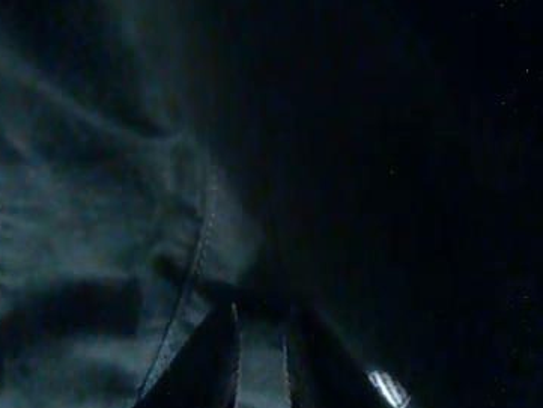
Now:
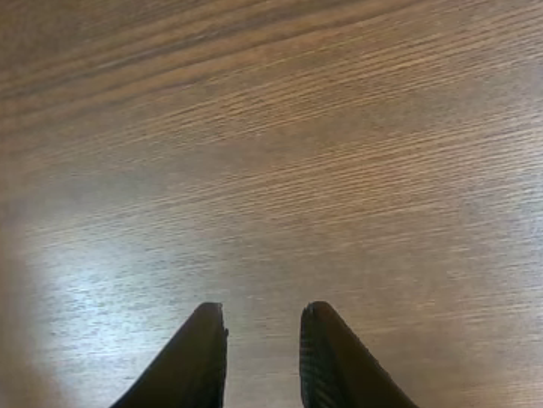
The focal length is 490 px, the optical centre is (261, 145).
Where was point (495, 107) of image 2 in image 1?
out of view
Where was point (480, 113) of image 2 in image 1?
out of view
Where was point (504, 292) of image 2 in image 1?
out of view
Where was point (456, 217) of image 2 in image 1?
out of view
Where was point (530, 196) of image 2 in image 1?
out of view
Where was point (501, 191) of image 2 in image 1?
out of view
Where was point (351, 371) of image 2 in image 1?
on the gripper
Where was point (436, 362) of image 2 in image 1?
out of view
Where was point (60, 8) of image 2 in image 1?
out of view
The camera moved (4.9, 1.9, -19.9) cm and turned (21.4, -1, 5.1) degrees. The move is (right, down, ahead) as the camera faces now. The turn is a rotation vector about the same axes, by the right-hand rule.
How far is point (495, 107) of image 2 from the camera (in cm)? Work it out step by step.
Match in image 1: out of view, so can't triangulate
Depth ≈ 23.6 cm
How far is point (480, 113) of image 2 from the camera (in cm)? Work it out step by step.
Match in image 1: out of view, so can't triangulate
Depth ≈ 23.9 cm
